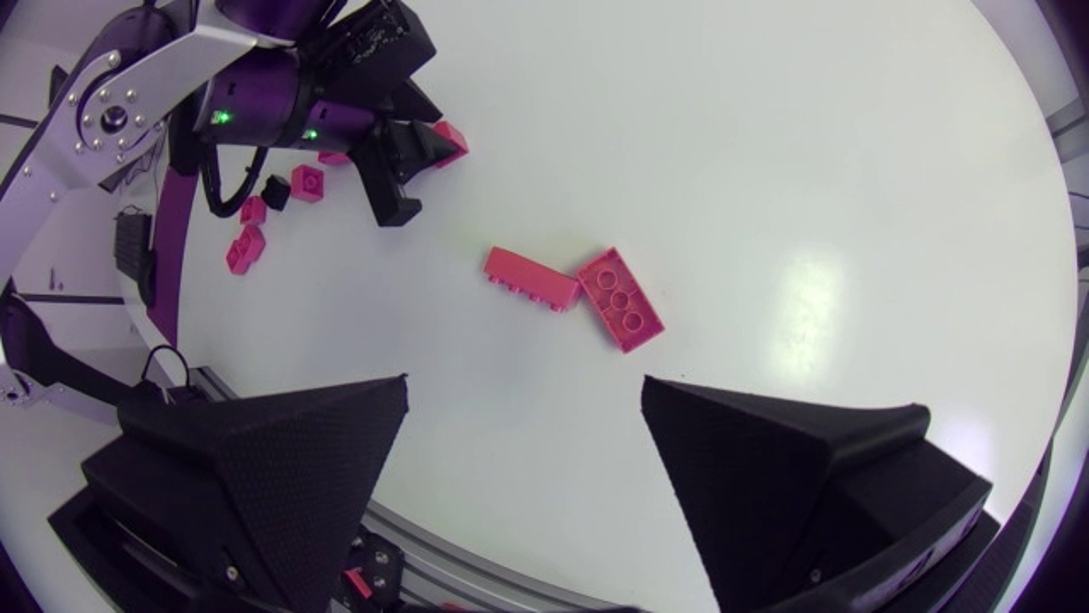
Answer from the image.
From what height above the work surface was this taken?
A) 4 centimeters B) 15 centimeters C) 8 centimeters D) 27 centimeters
D
